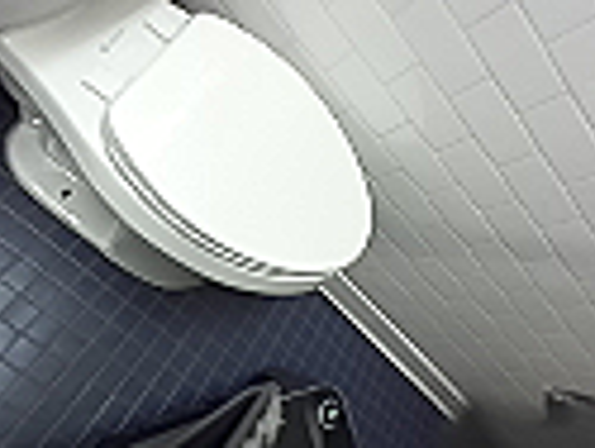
Pick the farther one: the point at column 402, row 336 or the point at column 183, row 307. -> point at column 402, row 336
Is a white tiled wall visible? Answer yes or no. -> yes
how far apart the point at column 35, row 312 and the point at column 292, row 326
Use m. Just the number. -> 0.61
Work out how far the oval lid at column 230, row 154 is from the camera's viewpoint. Use m. Just the number. -> 0.62
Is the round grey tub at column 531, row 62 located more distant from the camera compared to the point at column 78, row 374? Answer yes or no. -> no round grey tub in this image
